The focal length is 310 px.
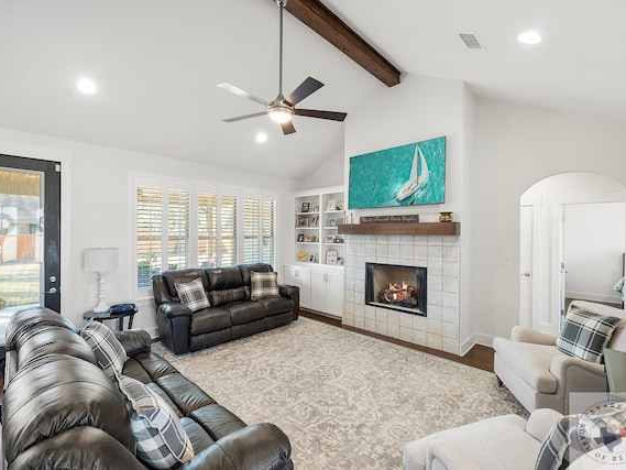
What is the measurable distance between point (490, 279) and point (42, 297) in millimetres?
5690

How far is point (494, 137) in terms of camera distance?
4226 millimetres

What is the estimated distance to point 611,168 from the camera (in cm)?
348

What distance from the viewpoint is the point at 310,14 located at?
295 cm

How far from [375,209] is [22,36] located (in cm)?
432

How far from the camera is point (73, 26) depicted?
2.55 m

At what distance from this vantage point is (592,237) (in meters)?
6.87

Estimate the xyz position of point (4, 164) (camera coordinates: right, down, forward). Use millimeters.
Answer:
(-3355, -765, 3232)

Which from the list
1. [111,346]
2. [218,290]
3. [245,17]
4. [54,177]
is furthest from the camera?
[218,290]

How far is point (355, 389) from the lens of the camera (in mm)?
3011

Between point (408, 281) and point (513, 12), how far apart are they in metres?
3.48

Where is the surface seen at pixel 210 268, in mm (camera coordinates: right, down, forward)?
(-1643, 529, 4856)

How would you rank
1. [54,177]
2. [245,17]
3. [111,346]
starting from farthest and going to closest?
[54,177], [245,17], [111,346]

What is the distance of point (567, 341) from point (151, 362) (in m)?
3.50

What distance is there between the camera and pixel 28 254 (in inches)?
134

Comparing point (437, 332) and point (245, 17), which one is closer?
point (245, 17)

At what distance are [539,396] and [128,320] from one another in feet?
15.5

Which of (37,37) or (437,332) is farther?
(437,332)

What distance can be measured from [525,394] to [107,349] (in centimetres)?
324

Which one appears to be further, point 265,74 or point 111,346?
point 265,74

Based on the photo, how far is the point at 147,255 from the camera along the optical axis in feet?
14.7

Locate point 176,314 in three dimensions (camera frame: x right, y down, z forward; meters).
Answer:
(-1.68, 0.97, 3.72)

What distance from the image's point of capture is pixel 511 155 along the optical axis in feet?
13.5
